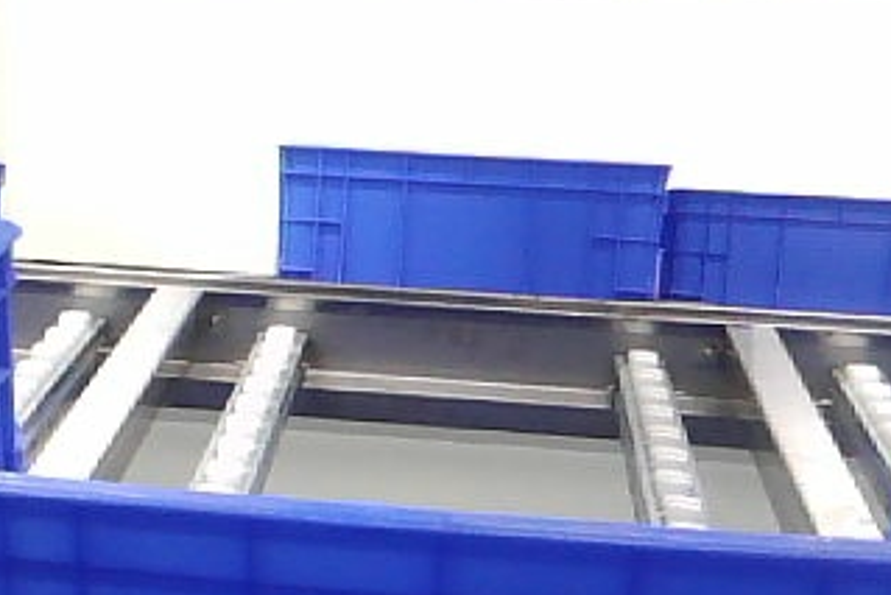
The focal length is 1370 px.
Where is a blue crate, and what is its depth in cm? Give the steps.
Location: (392, 219)
Opposite edges: (280, 213), (660, 233)
Apparent size = sqrt((660 - 280)^2 + (233 - 213)^2) = 381 px
Physical size ≈ 41.9 cm
Distance from the camera = focal length * physical size / apparent size = 1370 * 41.9 / 381 = 150.7 cm
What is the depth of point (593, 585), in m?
0.493
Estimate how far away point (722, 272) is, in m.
1.828
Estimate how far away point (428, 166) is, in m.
1.515
